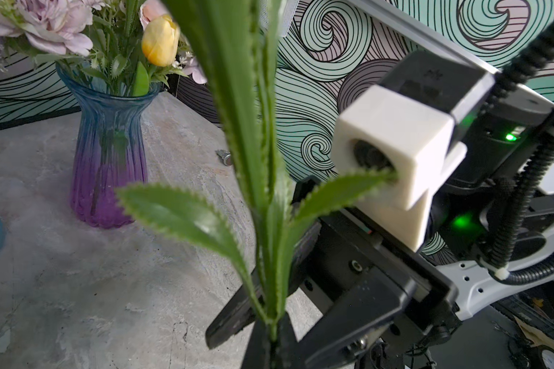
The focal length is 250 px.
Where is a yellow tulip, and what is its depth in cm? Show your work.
Position in the image: (161, 34)
Edges: (143, 36), (177, 43)
Span in the image = √((177 − 143)² + (43 − 36)²) = 35 px
True span ≈ 3.2 cm
Distance from the camera = focal length × true span / span in the image = 250 × 3.2 / 35 = 22.9 cm
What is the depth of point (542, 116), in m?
0.13
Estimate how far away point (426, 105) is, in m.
0.08
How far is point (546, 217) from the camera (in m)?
0.19
